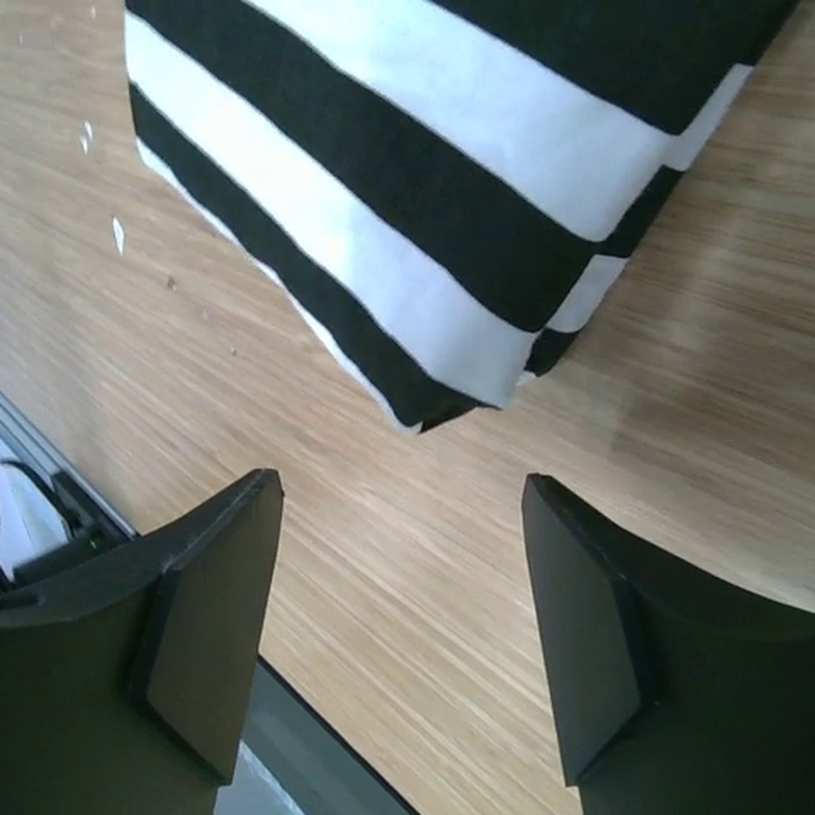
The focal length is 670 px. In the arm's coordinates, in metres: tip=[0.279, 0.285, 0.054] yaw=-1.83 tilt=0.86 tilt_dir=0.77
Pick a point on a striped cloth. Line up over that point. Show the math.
Striped cloth: pixel (447, 170)
Going straight down, the gripper lands at: (506, 427)
Gap right in the image ≈ 0.005 m (measured in the arm's xy plane; from this camera angle, the point appears left of the landing spot)
Gap up in the image ≈ 0.068 m
Image right, in the arm's axes = (cos(yaw), sin(yaw)) = (cos(-1.83), sin(-1.83)) = (-0.256, -0.967)
Image up, in the arm's axes = (-sin(yaw), cos(yaw)) = (0.967, -0.256)
Move = gap right * image right + gap up * image up = 0.005 * (-0.256, -0.967) + 0.068 * (0.967, -0.256) = (0.064, -0.022) m
Target = tip + move = (0.279, 0.285) + (0.064, -0.022) = (0.343, 0.263) m
Length of the move = sqrt(0.064^2 + (-0.022)^2) = 0.068 m
Lined up already (within 0.02 m)? 0.068 >= 0.02, so no
